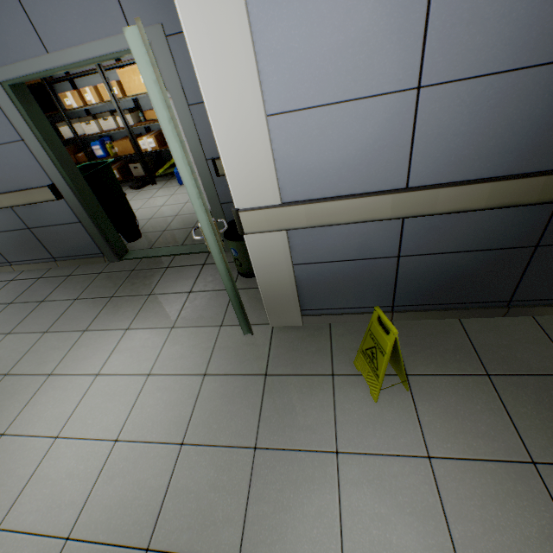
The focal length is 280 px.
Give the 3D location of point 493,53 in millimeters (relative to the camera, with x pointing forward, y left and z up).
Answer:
(1184, -930, 956)

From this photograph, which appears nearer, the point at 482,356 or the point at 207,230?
the point at 207,230

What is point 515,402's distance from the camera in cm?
167

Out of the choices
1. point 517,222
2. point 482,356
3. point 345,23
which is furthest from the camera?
point 482,356

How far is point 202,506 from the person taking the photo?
1.55 meters

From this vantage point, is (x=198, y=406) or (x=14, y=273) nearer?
(x=198, y=406)

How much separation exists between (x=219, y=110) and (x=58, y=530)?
2494mm

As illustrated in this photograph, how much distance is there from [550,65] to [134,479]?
3.04 metres

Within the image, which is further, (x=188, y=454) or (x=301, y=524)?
(x=188, y=454)

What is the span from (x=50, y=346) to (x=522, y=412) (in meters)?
3.89

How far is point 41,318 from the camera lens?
10.4 ft

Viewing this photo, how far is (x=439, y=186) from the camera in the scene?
59.7 inches

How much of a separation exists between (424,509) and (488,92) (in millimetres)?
2021

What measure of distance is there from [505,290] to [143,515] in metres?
2.73

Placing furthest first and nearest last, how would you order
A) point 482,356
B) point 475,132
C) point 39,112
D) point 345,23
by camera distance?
point 39,112
point 482,356
point 475,132
point 345,23

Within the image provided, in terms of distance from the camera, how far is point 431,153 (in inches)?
57.5

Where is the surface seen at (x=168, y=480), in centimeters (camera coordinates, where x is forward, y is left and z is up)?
(168, 66, -124)

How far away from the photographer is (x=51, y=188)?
3.21 m

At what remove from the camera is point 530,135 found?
1.36 m

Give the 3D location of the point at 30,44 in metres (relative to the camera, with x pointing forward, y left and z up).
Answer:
(2.37, 2.11, 1.99)

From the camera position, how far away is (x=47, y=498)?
1.72 m

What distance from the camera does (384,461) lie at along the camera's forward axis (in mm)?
1556

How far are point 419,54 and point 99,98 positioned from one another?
20.8ft
